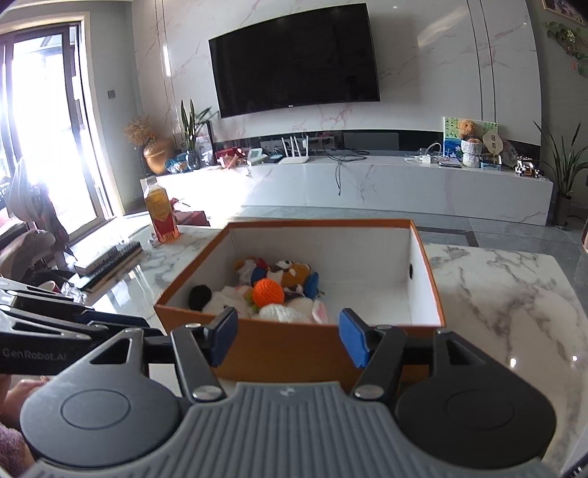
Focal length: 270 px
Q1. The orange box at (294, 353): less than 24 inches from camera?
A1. yes

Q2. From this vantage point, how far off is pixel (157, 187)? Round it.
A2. 26 inches

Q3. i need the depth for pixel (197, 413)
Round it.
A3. 2 inches

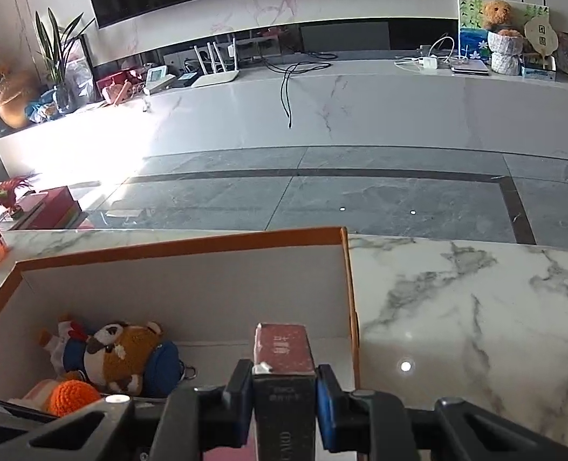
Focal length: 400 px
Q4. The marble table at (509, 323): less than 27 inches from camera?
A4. yes

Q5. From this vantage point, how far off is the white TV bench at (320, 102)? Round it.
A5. 59 inches

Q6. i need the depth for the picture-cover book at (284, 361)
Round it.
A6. 5 inches

